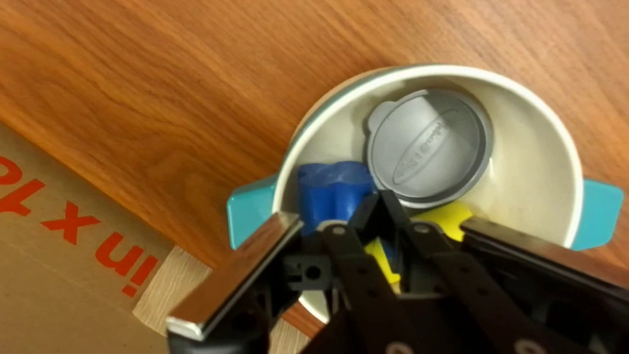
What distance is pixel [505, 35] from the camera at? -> 0.182 meters
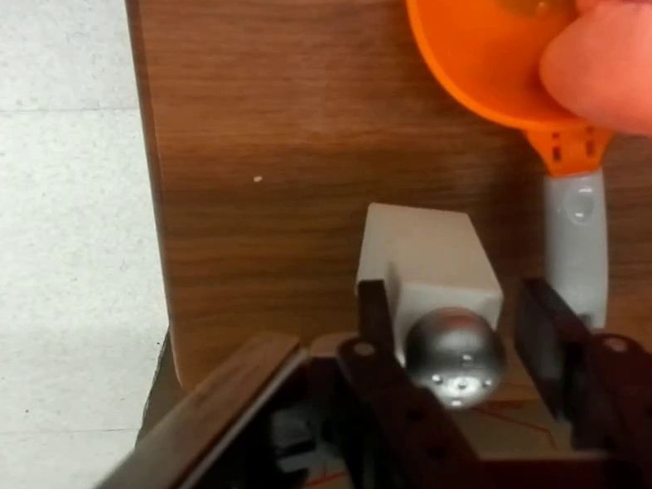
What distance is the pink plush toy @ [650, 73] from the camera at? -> 0.150 meters
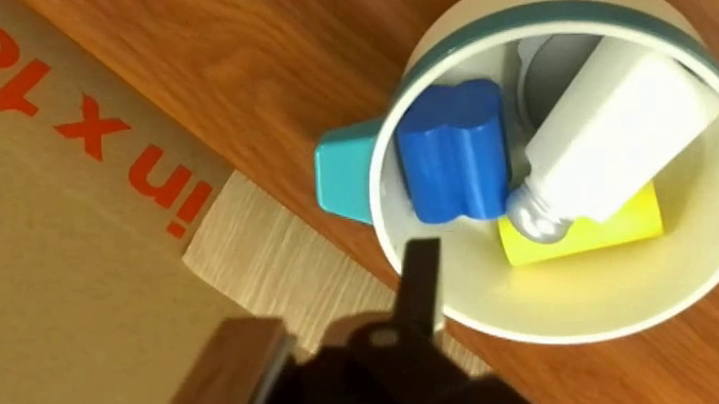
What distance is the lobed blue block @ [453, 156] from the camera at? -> 0.269 meters
